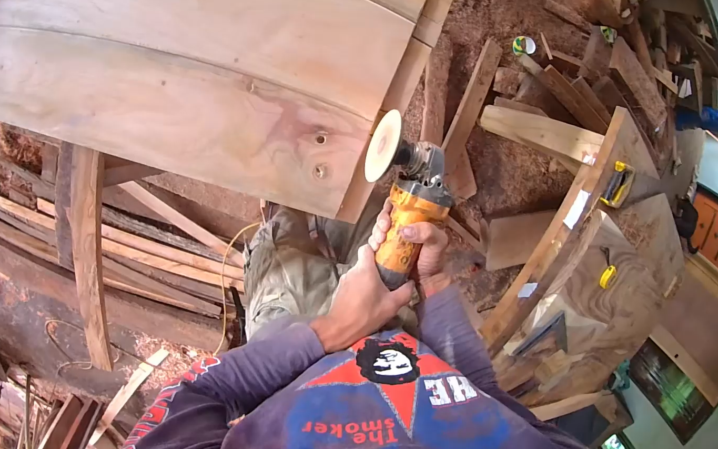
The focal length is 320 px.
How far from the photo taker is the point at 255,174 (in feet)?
1.352

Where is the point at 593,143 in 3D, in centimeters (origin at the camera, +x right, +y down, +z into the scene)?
(74.0, -24.3, 79.0)

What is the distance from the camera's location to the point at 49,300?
1.143m

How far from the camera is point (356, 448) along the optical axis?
0.217 meters

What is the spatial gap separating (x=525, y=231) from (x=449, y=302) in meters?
1.572

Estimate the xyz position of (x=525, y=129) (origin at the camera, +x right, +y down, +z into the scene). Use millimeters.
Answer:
(625, -346, 1051)

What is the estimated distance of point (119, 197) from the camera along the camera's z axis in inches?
39.34

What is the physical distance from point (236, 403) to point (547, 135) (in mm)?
1157

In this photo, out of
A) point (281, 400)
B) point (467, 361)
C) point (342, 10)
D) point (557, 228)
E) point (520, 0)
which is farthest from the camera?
point (520, 0)

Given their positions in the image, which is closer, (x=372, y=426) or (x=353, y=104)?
(x=372, y=426)

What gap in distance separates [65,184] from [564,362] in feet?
4.469

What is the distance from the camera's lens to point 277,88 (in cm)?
37.0

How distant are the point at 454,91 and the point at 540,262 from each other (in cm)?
85.9

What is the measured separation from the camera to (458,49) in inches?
46.43

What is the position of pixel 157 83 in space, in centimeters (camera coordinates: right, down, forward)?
(-25.0, -17.7, 31.9)

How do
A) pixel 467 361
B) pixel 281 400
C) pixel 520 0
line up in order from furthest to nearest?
pixel 520 0 → pixel 467 361 → pixel 281 400

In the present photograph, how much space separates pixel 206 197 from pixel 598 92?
1903mm

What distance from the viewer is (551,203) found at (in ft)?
5.800

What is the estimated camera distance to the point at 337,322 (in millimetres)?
409

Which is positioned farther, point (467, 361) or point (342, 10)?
point (467, 361)

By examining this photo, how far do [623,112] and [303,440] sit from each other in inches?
38.33

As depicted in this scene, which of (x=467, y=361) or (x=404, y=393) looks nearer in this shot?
(x=404, y=393)

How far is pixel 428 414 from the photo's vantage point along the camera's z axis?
0.262 meters
